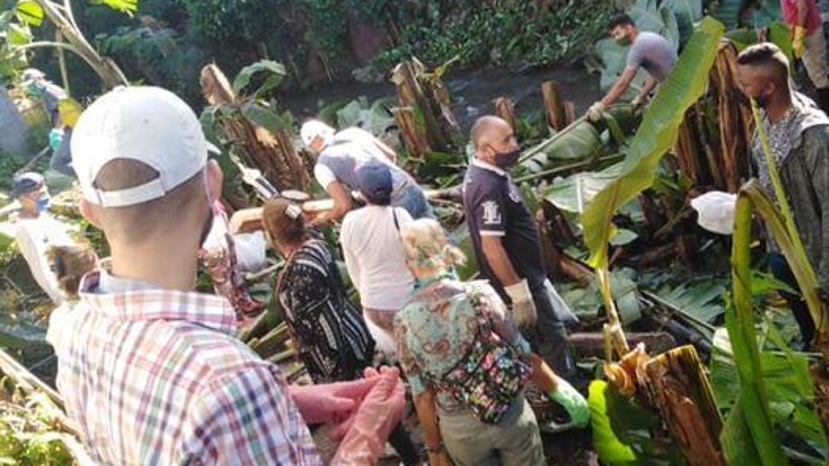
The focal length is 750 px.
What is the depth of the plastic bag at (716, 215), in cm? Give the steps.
Edge pixels: (690, 204), (736, 204)
Actual size ≈ 21.3 cm
Size in pixels = 736 − 690 = 46 px
Distance from the camera = focal length × actual size ÷ size in pixels = 750 × 21.3 ÷ 46 = 347.3 cm
